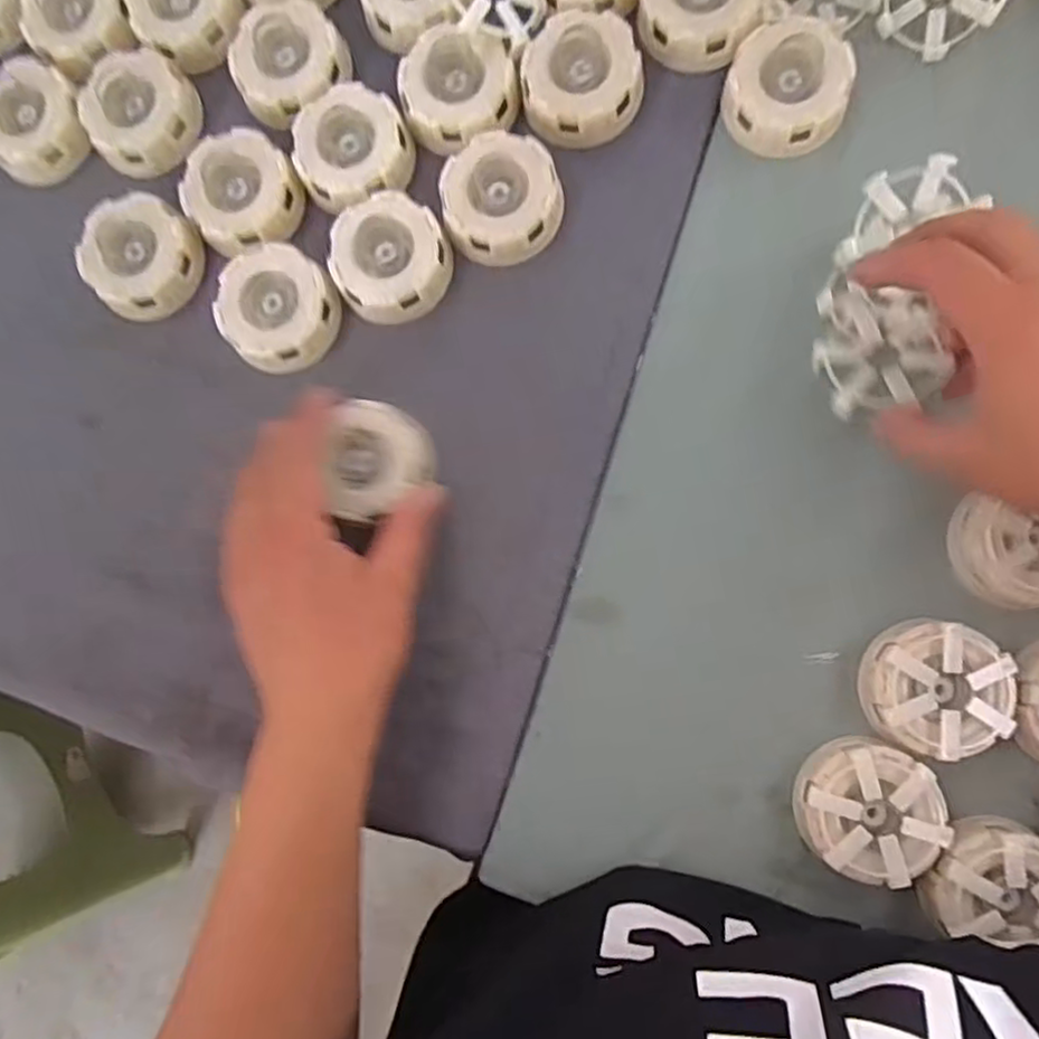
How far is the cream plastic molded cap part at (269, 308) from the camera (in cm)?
38.5
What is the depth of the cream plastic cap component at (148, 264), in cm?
39.7
